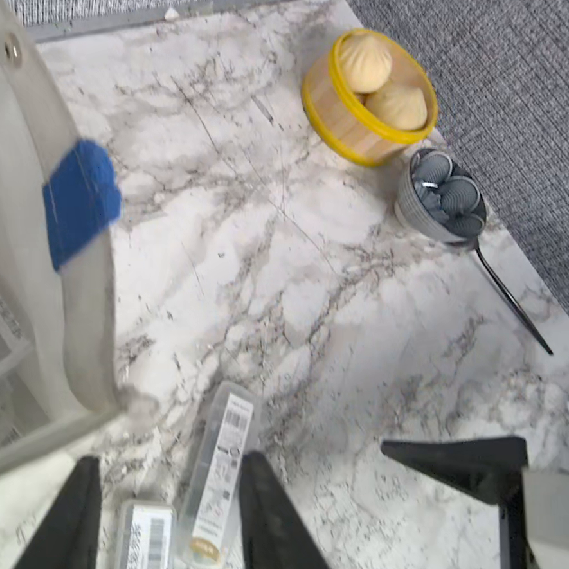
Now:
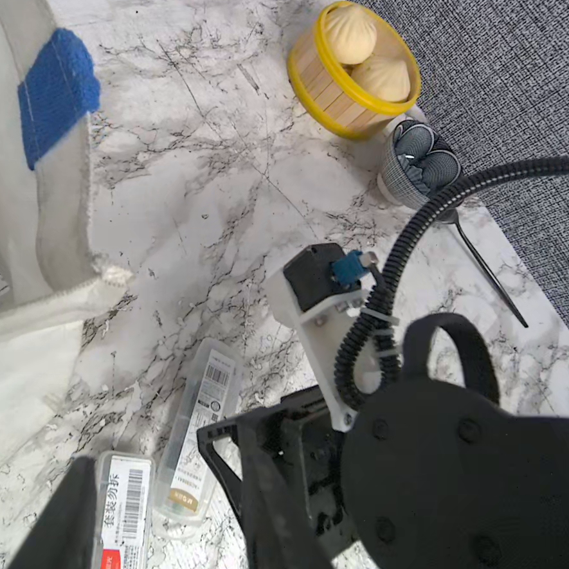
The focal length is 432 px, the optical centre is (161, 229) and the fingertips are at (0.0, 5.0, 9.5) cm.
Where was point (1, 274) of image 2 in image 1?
[26, 335]
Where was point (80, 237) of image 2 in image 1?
[108, 362]
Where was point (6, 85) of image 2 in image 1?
[31, 181]
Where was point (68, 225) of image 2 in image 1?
[94, 347]
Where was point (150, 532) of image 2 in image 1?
out of view
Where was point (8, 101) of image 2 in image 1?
[33, 198]
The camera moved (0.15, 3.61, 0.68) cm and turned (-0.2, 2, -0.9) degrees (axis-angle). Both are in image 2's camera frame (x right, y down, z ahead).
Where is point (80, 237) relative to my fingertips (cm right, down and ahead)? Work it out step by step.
In image 1: (108, 362)
Lens distortion: small
Without the rotation = (108, 362) rotated by (0.2, -2, 0.9) degrees = (91, 360)
Disparity in y = 360 - 237 = 123 px
Pixels from centre = 360 - 229 = 131 px
Depth = (focal length × move down - pixels from centre × move ahead) / disparity = (432 × 3.61 - 131 × 0.68) / 123 = (1559.52 - 89.08) / 123 = 1470.44 / 123 = 12.0 cm
Right of the camera = (x - centre x) × depth / focal length = (80 - 161) × 12.0 / 432 = -2.2 cm
Down from the camera = (y - centre y) × depth / focal length = (237 - 229) × 12.0 / 432 = 0.2 cm
From the fingertips = (right, down, depth) - fingertips = (-2.2, 0.2, 12.0) - (0.0, 5.0, 9.5) = (-2.2, -4.8, 2.5) cm
Between the fingers? no
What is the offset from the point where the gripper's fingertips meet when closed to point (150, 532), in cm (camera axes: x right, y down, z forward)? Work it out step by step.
In image 1: out of view, so can't triangulate
Estimated depth ≈ 30.7 cm
Right of the camera ≈ -0.8 cm
Down from the camera ≈ 20.1 cm
From the fingertips = (right, down, depth) - fingertips = (-0.8, 20.1, 30.7) - (0.0, 5.0, 9.5) = (-0.8, 15.1, 21.2) cm
Between the fingers? no
